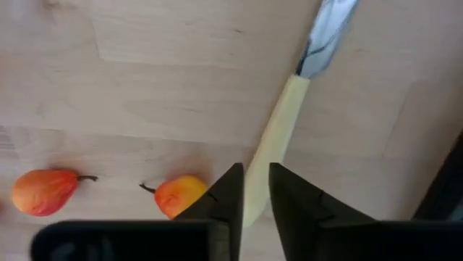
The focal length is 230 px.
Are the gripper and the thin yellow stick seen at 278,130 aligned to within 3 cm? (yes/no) Yes.
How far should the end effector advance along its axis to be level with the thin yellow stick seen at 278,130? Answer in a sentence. I'd say 2.9 cm.
